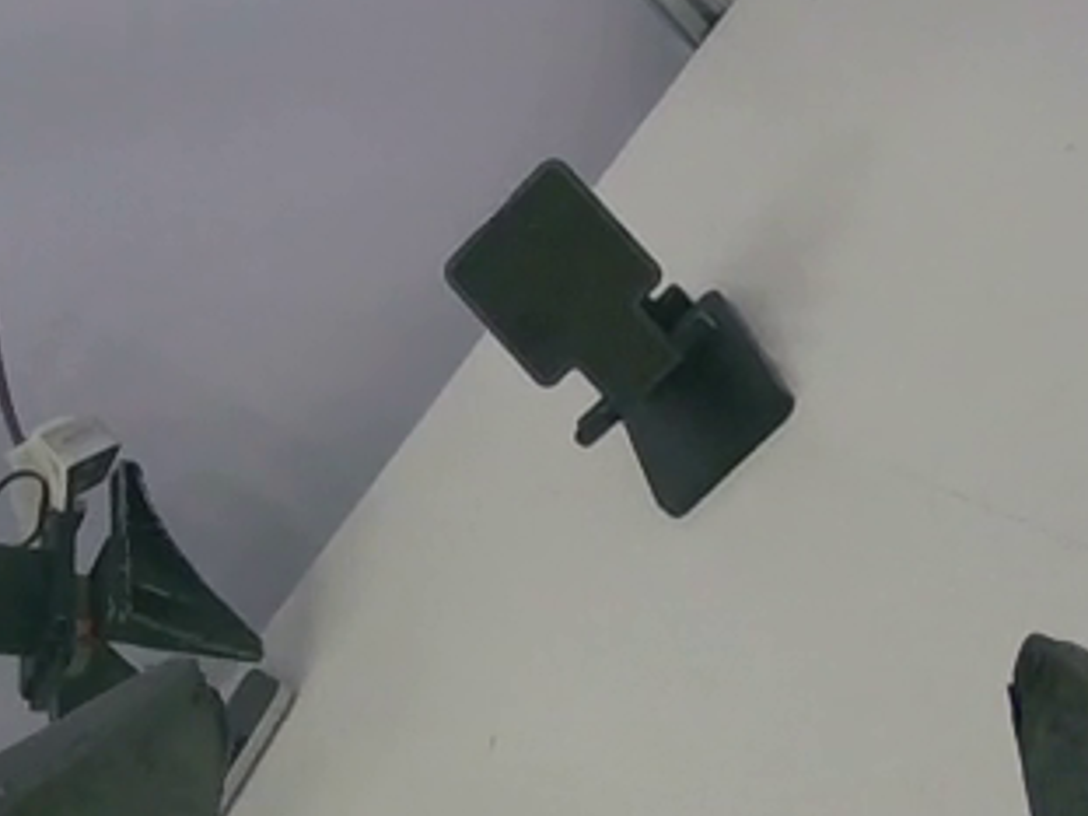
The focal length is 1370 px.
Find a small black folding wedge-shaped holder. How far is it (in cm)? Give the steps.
Pixel: (554, 278)
Edges: (499, 217), (741, 460)
Apparent size = sqrt((741 - 499)^2 + (460 - 217)^2) = 343 px
True size ≈ 13.6 cm
Depth = focal length * true size / apparent size = 1370 * 13.6 / 343 = 54.3 cm
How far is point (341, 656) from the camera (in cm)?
72.4
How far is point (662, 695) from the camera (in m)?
0.500
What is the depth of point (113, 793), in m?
0.117
